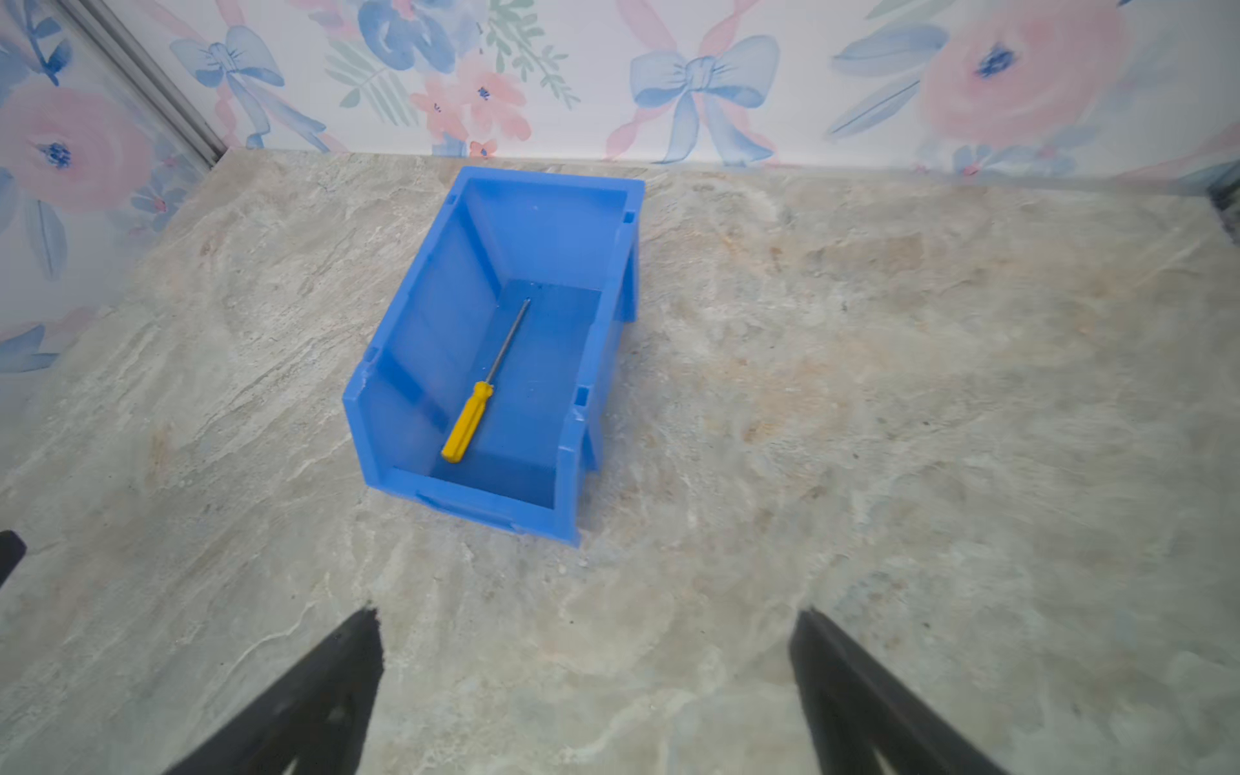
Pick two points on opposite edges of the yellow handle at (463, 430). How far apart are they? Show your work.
Physical size: about 6.9 cm
Edge pixels: (448, 461), (487, 383)
Size in pixels = sqrt((487 - 448)^2 + (461 - 383)^2) = 87 px
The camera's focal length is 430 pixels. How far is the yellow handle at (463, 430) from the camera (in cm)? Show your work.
Depth = focal length * physical size / size in pixels = 430 * 6.9 / 87 = 34.1 cm
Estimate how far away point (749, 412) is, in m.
0.35
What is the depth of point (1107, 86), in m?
0.37
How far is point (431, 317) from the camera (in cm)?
33.4
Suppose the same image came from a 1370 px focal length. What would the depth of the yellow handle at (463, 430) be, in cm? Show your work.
Depth = focal length * physical size / size in pixels = 1370 * 6.9 / 87 = 108.7 cm
